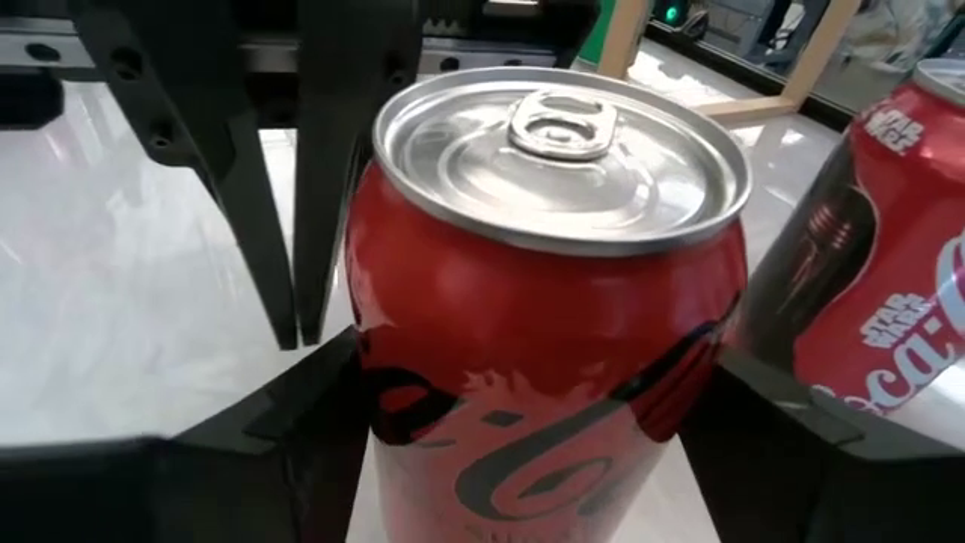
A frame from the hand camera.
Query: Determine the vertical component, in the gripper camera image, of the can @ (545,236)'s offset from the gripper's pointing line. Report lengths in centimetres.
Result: 3.8 cm up.
